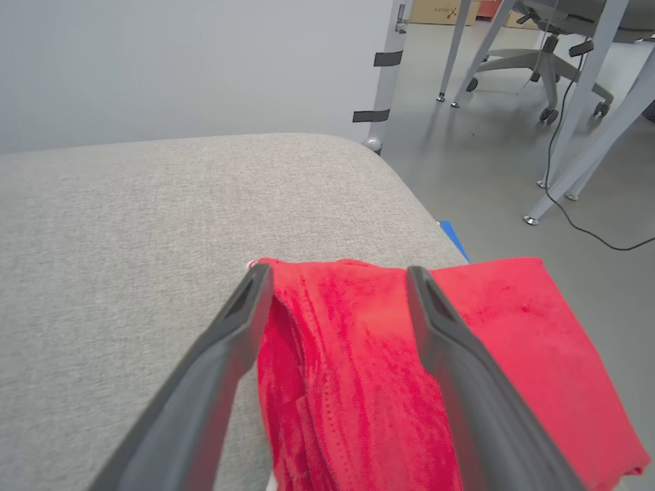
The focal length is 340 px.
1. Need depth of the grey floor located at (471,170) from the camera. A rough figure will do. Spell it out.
one hundred twelve centimetres
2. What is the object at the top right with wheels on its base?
It is an office chair.
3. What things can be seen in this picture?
Red cloth, gripper fingers, grey surface, white panel, chair, table legs, cable, boxes
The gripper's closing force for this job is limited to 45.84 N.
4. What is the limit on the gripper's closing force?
The closing force is limited to 45.84 N.
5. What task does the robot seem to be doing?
Handling a piece of fabric
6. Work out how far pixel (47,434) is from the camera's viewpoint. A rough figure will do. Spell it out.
fourteen centimetres
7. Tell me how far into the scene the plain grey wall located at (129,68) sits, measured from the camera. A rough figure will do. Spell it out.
forty-four centimetres
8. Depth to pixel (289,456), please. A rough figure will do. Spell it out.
thirteen centimetres
